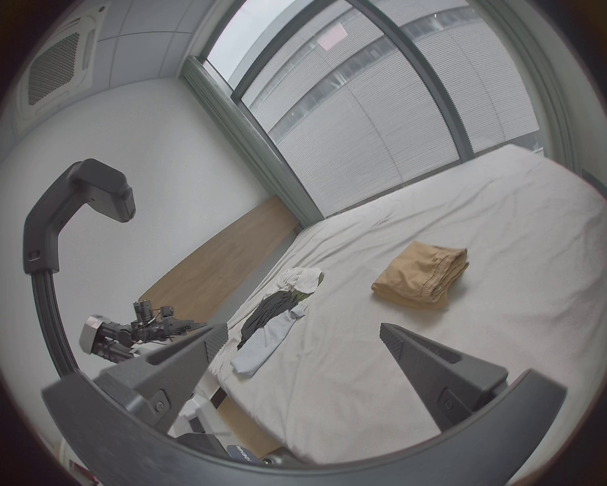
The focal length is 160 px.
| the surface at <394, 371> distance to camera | 10.5 in |
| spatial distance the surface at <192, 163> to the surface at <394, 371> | 68.7 in |
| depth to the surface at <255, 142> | 52.5 in |
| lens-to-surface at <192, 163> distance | 45.7 in |
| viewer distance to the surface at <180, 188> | 41.7 in |
